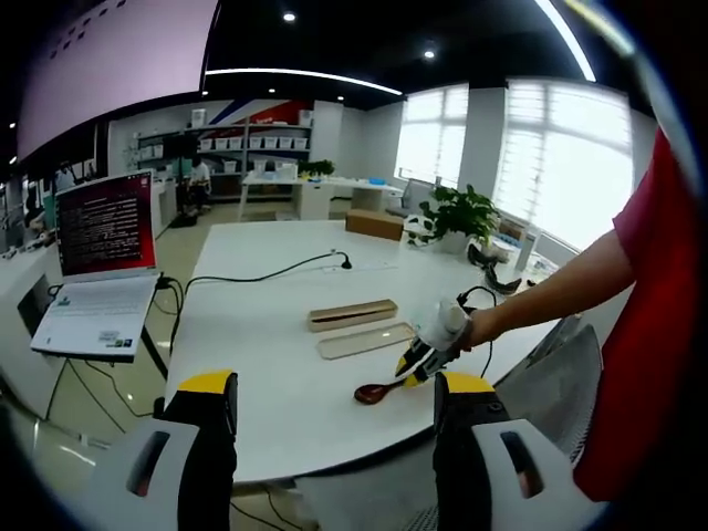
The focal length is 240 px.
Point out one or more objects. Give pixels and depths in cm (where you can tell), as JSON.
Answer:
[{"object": "open laptop", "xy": [97, 267]}, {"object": "potted plant", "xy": [459, 217], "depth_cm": 105.6}]

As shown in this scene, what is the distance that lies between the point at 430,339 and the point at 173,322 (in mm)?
1971

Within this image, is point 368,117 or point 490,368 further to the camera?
point 368,117

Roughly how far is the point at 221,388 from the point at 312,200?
3.356m

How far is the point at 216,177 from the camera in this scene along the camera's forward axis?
497.5cm

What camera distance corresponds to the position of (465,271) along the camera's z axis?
0.949m

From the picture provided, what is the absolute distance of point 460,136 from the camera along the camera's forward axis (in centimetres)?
291.6

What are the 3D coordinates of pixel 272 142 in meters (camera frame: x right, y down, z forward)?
(-1.806, -3.136, 5.055)

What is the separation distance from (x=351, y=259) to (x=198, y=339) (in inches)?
24.72

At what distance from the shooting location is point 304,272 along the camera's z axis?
78.0 cm

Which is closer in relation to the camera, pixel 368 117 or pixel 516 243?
pixel 516 243

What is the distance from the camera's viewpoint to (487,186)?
2.557 meters

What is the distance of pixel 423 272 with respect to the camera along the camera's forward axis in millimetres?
883

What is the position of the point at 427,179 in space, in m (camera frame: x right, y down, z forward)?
(1.473, -1.571, 3.793)

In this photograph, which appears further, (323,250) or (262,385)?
(323,250)

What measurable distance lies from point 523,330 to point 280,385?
2.415 ft

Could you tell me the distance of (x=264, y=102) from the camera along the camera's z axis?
478.4 centimetres

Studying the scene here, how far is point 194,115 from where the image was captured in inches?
165.23
